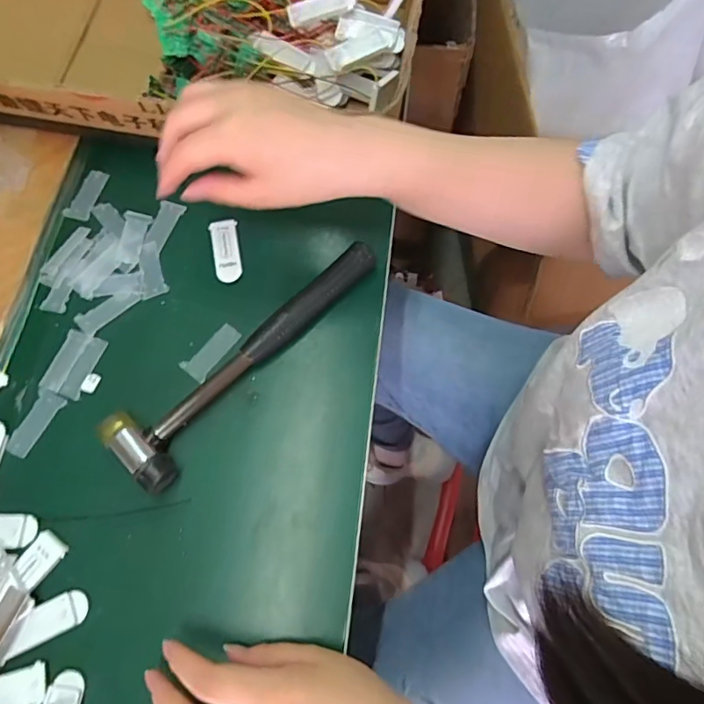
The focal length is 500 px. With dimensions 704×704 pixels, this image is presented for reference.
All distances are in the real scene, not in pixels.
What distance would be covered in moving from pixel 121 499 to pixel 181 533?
49mm

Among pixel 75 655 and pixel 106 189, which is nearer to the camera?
pixel 75 655

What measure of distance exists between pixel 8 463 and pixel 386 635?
0.364m

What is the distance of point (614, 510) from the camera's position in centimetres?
25.1

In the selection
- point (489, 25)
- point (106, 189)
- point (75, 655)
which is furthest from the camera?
point (489, 25)

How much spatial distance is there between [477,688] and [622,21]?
1108mm

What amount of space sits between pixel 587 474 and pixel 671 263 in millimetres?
118

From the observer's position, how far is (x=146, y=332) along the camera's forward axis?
1.259ft

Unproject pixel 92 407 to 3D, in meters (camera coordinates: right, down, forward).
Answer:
(-0.189, 0.041, 0.362)

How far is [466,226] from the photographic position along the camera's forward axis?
0.365 meters

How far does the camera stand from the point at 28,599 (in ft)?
1.021

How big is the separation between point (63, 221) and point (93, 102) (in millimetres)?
100

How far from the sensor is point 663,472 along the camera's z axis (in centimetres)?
22.7

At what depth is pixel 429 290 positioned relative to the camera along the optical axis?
115.1 cm

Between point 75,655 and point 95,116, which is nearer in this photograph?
point 75,655

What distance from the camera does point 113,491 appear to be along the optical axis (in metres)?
0.344

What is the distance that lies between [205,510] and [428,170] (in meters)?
0.270

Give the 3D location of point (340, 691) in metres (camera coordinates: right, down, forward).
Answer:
(-0.007, 0.188, 0.275)

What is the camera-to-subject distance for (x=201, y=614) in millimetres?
316

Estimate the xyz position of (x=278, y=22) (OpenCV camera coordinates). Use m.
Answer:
(-0.067, -0.300, 0.450)

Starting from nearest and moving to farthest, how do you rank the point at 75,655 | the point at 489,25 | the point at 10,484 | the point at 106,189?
1. the point at 75,655
2. the point at 10,484
3. the point at 106,189
4. the point at 489,25

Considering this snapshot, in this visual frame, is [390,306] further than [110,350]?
Yes

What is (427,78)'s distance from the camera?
2.637 ft
